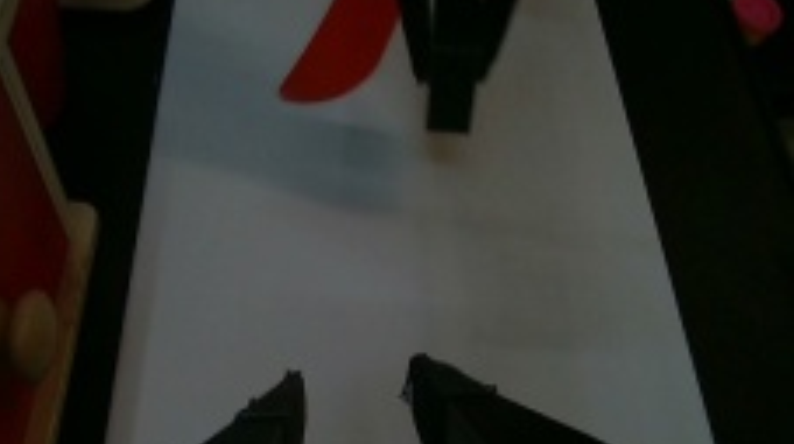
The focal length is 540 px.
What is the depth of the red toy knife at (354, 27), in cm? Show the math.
Real span ≈ 4.0 cm
Edge pixels: (326, 12), (387, 46)
Span in the image = sqrt((387 - 326)^2 + (46 - 12)^2) = 70 px
Distance = focal length * real span / span in the image = 540 * 4.0 / 70 = 30.9 cm
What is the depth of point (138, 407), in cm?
22.9
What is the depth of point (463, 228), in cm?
28.2
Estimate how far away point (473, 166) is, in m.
0.30
